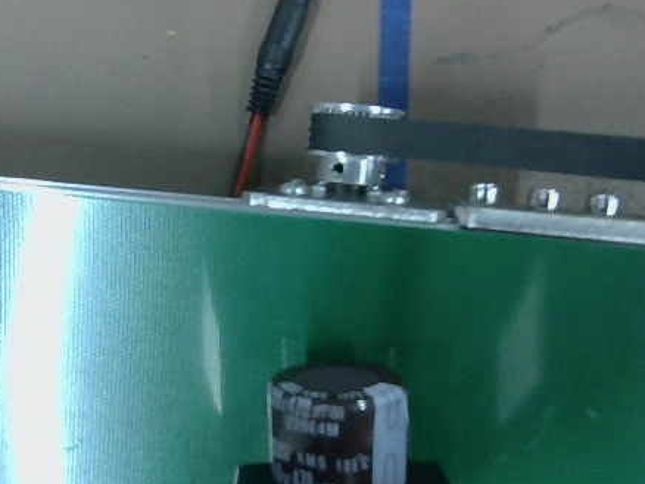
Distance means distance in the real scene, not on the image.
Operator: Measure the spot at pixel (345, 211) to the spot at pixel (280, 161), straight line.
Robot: 71 mm
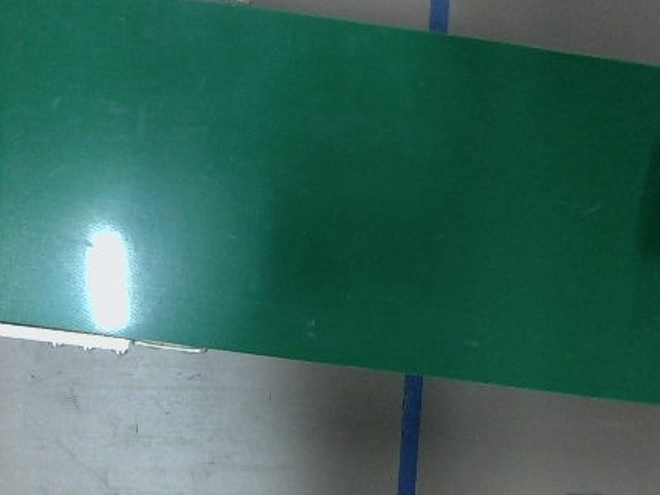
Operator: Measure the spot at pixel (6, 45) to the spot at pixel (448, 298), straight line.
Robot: 222 mm
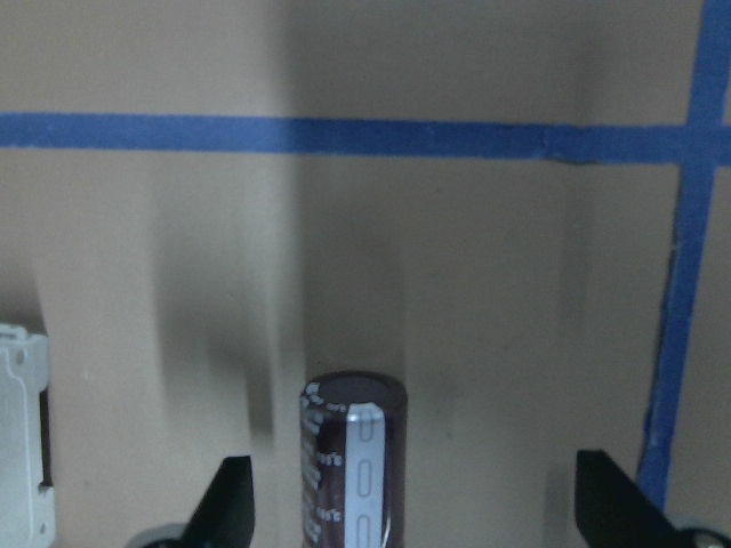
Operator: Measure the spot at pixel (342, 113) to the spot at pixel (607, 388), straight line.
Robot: 115 mm
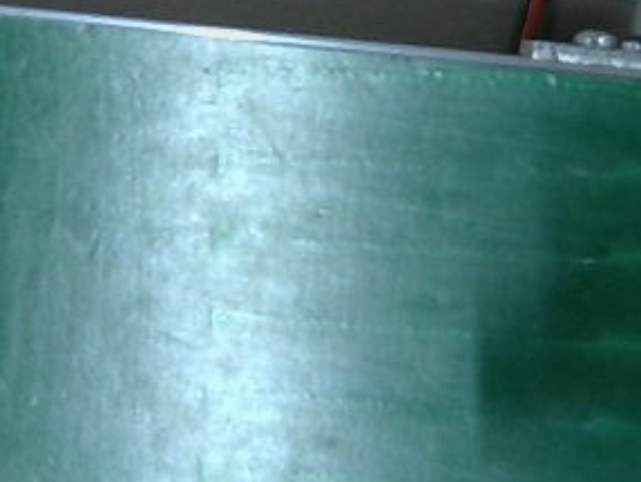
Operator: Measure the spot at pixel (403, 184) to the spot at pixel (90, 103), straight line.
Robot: 64 mm
